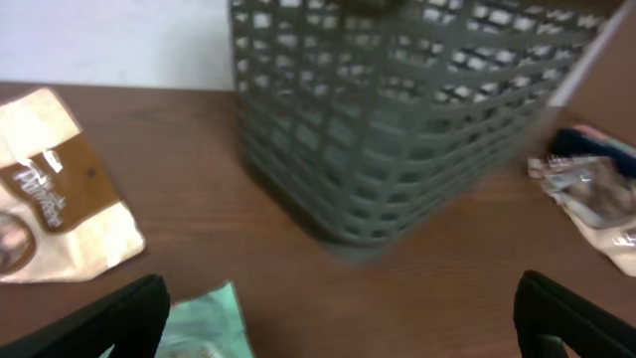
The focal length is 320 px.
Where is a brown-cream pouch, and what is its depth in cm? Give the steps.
Position in the image: (70, 232)
Opposite edges: (72, 118), (72, 280)
Size in the image = 280 − 118 = 162 px
True size ≈ 13.1 cm
Depth = focal length × true size / size in the image = 320 × 13.1 / 162 = 25.9 cm
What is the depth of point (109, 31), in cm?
47.5
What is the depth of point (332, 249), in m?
0.326
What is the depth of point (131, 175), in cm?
35.7
